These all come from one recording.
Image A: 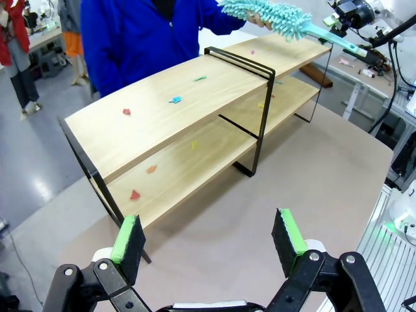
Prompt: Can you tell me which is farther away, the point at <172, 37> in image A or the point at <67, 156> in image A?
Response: the point at <67, 156> in image A

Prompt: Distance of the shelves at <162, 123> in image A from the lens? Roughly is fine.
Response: 38 centimeters

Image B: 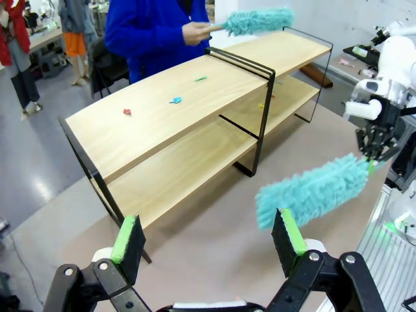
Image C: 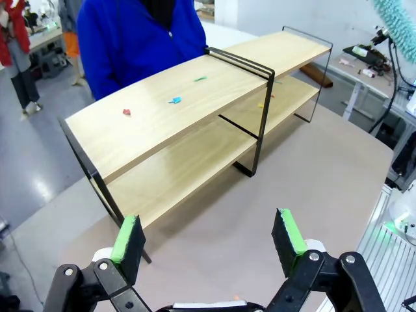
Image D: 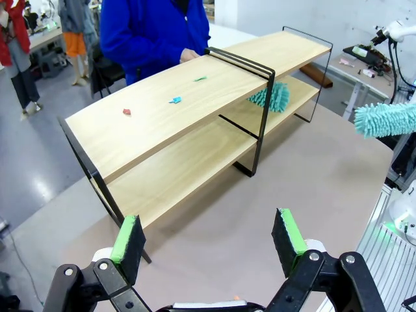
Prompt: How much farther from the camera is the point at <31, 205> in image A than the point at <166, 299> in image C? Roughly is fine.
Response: 111 centimeters

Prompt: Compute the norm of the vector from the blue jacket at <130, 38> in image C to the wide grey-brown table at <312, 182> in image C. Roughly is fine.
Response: 75 centimeters

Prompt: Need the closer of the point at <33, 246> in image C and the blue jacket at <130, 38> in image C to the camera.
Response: the blue jacket at <130, 38> in image C

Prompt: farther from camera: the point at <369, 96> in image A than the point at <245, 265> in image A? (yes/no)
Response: yes

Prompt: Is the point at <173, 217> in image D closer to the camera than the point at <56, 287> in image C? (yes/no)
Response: no

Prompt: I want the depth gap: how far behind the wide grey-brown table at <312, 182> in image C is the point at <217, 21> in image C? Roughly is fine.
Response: 220 centimeters

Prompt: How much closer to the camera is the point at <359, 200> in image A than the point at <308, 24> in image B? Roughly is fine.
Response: 219 centimeters

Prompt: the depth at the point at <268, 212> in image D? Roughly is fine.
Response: 66 centimeters

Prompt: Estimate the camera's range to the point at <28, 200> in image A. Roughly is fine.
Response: 163 centimeters

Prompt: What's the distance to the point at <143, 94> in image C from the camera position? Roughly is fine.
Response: 45 centimeters

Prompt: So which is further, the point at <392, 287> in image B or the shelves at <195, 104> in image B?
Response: the point at <392, 287> in image B

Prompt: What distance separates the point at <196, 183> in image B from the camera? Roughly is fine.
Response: 53 centimeters

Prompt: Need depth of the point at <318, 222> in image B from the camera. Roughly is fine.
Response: 63 centimeters

